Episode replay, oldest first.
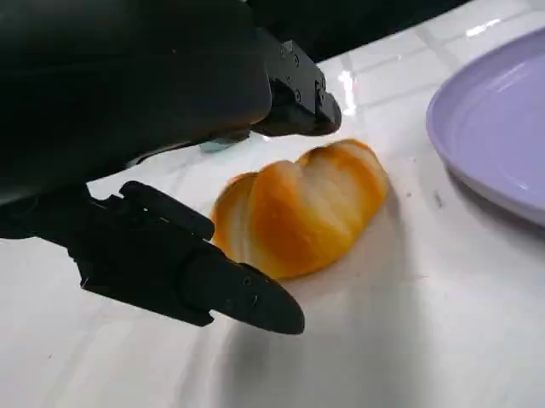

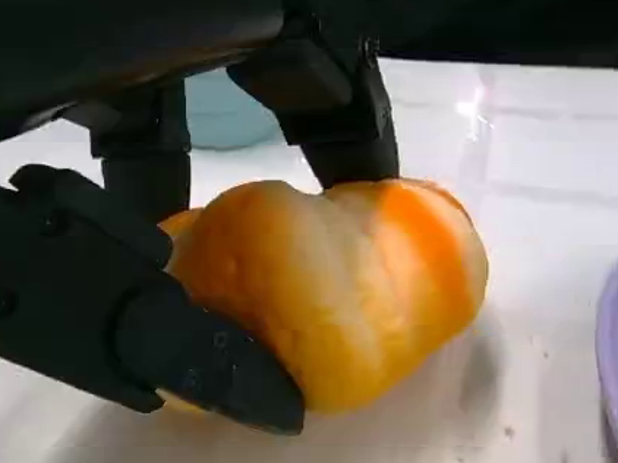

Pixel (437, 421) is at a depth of 16.3cm.
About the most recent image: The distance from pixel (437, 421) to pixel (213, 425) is 6.2cm.
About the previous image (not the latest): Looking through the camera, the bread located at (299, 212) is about 15.2cm away.
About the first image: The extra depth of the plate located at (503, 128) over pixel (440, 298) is 5.0cm.
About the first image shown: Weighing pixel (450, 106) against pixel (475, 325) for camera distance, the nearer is pixel (475, 325).
